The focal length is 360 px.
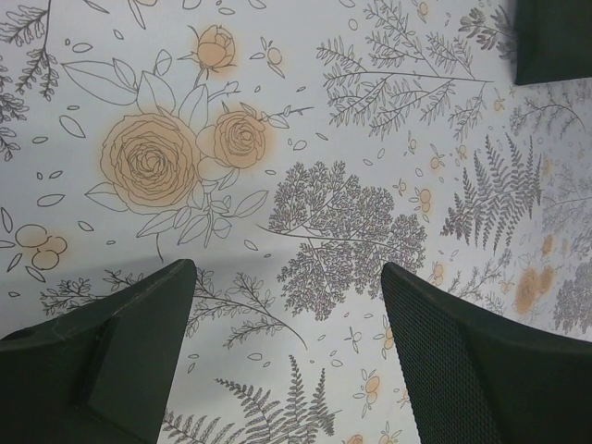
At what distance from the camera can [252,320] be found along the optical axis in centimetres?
18.4

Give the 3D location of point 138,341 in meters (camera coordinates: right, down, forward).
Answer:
(-0.040, 0.031, 0.097)

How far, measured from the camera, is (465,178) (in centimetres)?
27.1

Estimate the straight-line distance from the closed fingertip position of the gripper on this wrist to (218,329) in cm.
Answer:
5.2

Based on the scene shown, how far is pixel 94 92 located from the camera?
0.134 meters

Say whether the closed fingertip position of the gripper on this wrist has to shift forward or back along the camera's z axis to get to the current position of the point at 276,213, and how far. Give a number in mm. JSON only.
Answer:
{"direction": "forward", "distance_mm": 34}

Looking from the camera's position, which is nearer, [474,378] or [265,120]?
[474,378]

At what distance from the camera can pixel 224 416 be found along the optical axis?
0.182 meters

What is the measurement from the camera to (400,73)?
0.219 m

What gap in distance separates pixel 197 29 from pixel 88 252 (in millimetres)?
101

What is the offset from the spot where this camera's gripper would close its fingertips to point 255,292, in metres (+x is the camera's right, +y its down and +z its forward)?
(-0.015, 0.016, 0.034)

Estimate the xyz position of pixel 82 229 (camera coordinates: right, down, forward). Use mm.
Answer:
(-79, 2, 137)

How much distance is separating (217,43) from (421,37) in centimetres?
13.9

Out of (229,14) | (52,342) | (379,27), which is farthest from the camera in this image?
(379,27)

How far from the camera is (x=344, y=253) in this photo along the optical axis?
21.3 centimetres

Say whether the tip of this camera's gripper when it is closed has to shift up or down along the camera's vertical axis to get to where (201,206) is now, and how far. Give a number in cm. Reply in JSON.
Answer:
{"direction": "up", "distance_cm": 2.6}

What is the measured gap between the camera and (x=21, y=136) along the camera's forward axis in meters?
0.123

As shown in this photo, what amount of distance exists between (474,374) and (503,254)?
0.286 metres

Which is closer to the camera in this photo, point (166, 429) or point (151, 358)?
point (151, 358)

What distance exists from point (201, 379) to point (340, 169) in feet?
0.427

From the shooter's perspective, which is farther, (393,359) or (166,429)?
(393,359)

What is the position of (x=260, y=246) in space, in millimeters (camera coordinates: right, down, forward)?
(-14, 10, 181)

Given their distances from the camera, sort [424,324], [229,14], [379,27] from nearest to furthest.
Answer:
[424,324] < [229,14] < [379,27]

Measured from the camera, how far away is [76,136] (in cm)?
13.2

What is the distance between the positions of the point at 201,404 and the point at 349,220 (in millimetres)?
124

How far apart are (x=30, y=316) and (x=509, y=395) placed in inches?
5.91

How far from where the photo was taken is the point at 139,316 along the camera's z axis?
97 mm
